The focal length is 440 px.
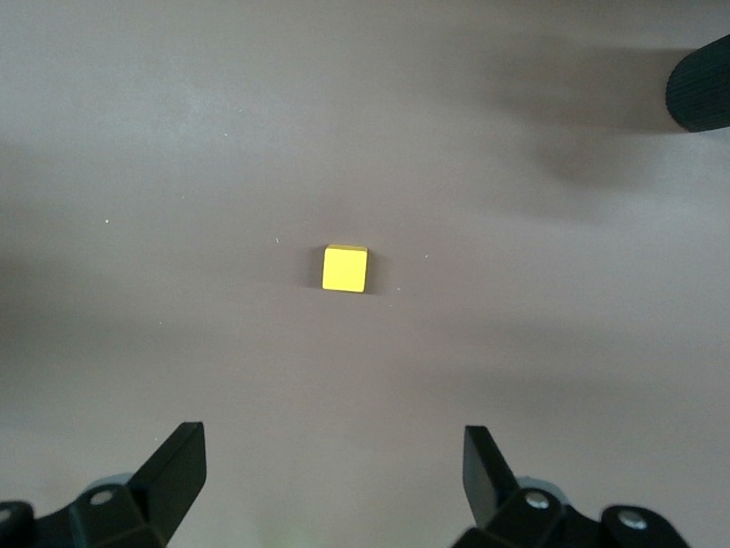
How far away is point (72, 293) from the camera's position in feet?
1.899

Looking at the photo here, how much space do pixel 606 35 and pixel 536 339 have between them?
14.99 inches

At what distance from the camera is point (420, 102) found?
53.4 cm

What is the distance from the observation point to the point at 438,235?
22.18 inches

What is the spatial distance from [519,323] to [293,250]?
312 millimetres

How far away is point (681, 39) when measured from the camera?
51.9 cm

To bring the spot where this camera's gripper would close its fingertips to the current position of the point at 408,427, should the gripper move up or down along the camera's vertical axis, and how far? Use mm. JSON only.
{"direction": "down", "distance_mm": 151}

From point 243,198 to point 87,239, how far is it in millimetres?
212

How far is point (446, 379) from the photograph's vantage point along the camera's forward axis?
23.58 inches

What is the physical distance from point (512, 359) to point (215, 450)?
433mm

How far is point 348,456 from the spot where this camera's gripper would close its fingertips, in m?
0.496

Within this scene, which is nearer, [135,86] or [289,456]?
[135,86]

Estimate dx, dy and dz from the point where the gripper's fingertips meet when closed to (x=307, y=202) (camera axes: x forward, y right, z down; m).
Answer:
(0.393, -0.065, -0.152)

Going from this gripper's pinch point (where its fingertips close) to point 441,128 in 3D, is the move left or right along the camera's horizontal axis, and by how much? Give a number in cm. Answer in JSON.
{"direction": "right", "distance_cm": 10.1}

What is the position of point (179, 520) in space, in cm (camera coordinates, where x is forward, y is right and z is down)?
(12.9, -5.5, 7.2)

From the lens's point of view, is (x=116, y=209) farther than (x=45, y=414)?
No

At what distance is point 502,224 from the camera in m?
0.560

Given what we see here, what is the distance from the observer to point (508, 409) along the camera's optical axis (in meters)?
0.606

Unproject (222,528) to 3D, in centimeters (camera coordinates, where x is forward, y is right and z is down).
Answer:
(64.4, -21.3, 37.1)

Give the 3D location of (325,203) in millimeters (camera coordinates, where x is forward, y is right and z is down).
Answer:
(557, -53, -91)

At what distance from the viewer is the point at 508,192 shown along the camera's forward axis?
1.814ft

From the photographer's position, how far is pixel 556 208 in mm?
556

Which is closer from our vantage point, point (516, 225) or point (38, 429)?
point (516, 225)

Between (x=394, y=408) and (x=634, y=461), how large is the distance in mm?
352

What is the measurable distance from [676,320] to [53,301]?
0.830m
